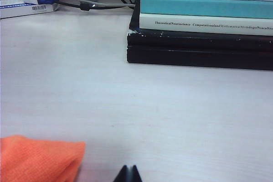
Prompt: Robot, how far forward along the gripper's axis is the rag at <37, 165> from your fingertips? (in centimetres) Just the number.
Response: 4.2

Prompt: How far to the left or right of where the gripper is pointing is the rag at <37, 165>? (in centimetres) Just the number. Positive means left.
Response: +7.8

